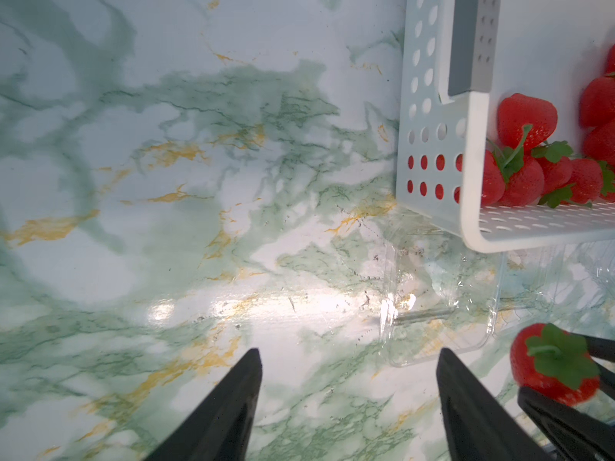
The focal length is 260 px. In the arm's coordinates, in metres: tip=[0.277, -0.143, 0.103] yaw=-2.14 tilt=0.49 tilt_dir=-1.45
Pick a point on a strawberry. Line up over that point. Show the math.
Strawberry: at (553, 365)
Spot straight below the gripper: (293, 274)
Offset right in the image ~ 0.118 m
Offset up in the image ~ -0.031 m
Image right, in the arm's axes = (cos(yaw), sin(yaw)) = (cos(-2.14), sin(-2.14)) = (-0.539, -0.842)
Image up, in the arm's axes = (-sin(yaw), cos(yaw)) = (0.842, -0.539)
Move = offset right * image right + offset up * image up = 0.118 * (-0.539, -0.842) + (-0.031) * (0.842, -0.539) = (-0.090, -0.083) m
New position = tip + move = (0.277, -0.143) + (-0.090, -0.083) = (0.187, -0.226) m
Length of the move = sqrt((-0.090)**2 + (-0.083)**2) = 0.122 m
Already lined up (within 0.02 m)? 0.122 >= 0.02, so no
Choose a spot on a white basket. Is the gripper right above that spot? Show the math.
White basket: at (543, 56)
Spot straight below the gripper: (293, 274)
Offset right in the image ~ 0.219 m
Offset up in the image ~ 0.158 m
Image right, in the arm's axes = (cos(yaw), sin(yaw)) = (cos(-2.14), sin(-2.14)) = (-0.539, -0.842)
Image up, in the arm's axes = (-sin(yaw), cos(yaw)) = (0.842, -0.539)
Move = offset right * image right + offset up * image up = 0.219 * (-0.539, -0.842) + 0.158 * (0.842, -0.539) = (0.015, -0.270) m
New position = tip + move = (0.277, -0.143) + (0.015, -0.270) = (0.292, -0.413) m
Length of the move = sqrt(0.015**2 + (-0.270)**2) = 0.270 m
Lined up (within 0.02 m)? 0.270 >= 0.02, so no
